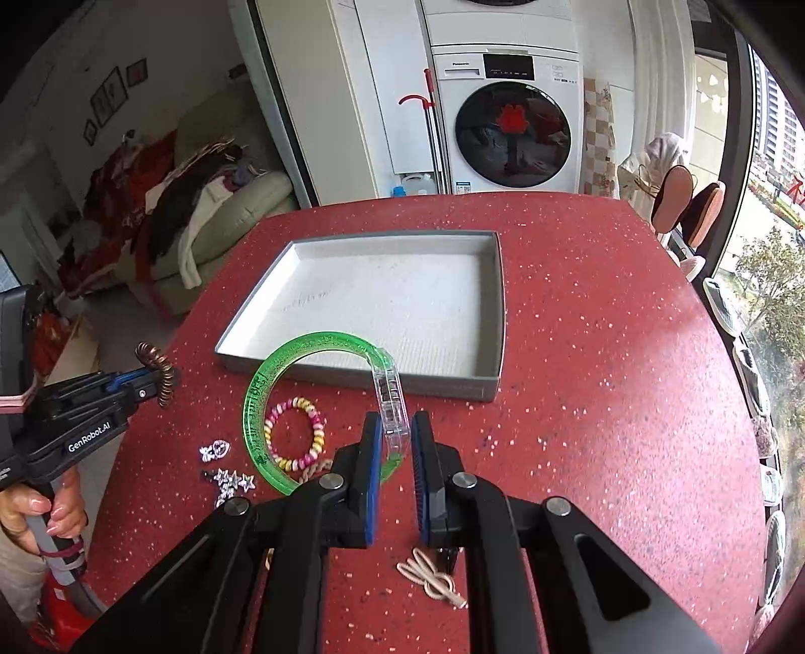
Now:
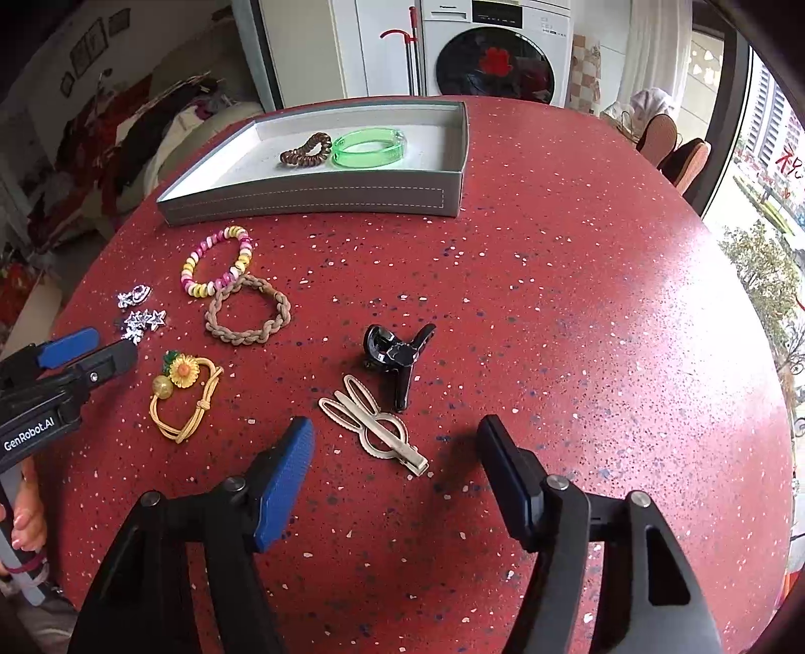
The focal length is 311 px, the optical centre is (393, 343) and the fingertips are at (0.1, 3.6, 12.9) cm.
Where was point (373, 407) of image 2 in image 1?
[432, 569]
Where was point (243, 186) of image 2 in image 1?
[302, 365]
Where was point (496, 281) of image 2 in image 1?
[521, 469]
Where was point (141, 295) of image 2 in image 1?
[222, 450]
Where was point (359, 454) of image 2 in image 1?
[424, 596]
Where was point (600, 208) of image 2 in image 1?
[618, 358]
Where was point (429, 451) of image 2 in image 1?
[465, 593]
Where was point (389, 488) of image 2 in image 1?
[442, 614]
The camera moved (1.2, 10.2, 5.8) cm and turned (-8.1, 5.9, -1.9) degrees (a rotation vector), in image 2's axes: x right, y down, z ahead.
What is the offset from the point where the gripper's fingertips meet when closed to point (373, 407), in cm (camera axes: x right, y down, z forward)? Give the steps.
Match in image 1: (432, 569)
Lens distortion: too large to triangulate
Depth ~ 13.4 cm
Right of the camera = (x - centre x) * depth / focal length = (373 - 393) * 13.4 / 311 = -0.9 cm
Down from the camera = (y - centre y) * depth / focal length = (407 - 343) * 13.4 / 311 = 2.8 cm
Offset = (right, down, depth) - fingertips = (-0.9, 2.8, 13.4) - (0.1, 3.6, 12.9) = (-1.0, -0.8, 0.5) cm
Is that point where the fingertips would close? maybe
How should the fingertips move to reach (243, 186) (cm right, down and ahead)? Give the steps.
Match in image 1: (302, 365)
Lens distortion: too large to triangulate
Depth ~ 19.7 cm
Right of the camera ~ -11.7 cm
Down from the camera ~ -12.2 cm
Offset = (right, down, depth) - fingertips = (-11.7, -12.2, 19.7) - (0.1, 3.6, 12.9) = (-11.8, -15.8, 6.8) cm
Is that point where the fingertips would close? no
